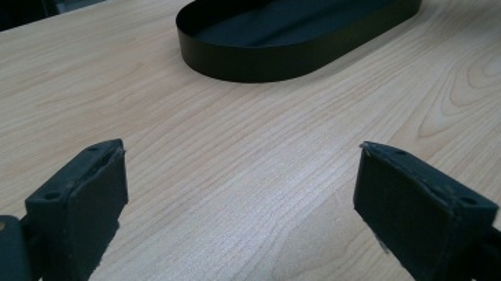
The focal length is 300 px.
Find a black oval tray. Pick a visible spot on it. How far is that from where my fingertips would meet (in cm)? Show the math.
Where the fingertips would meet: at (236, 159), depth ≈ 11.4 cm
Black oval tray: at (265, 30), depth ≈ 31.3 cm
Forward = object depth - fingertip depth = 31.3 - 11.4 = 19.9 cm
Right of the fingertips ≈ 4.7 cm
Down from the fingertips ≈ -12.3 cm
Straight-line distance = √(forward² + right² + down²) = √(19.9² + 4.7² + (-12.3)²) = 23.9 cm
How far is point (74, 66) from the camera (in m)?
0.295
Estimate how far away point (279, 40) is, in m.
0.293
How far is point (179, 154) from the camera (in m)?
0.189
